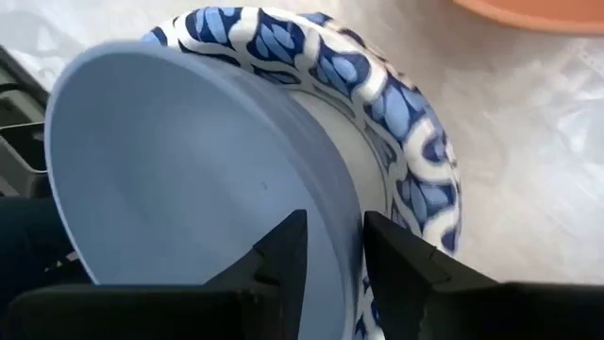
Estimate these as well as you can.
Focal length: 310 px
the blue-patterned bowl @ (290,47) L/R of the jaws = left
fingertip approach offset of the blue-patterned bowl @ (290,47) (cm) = 3.2
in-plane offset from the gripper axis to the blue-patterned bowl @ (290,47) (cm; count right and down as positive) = [-1.6, -5.9]
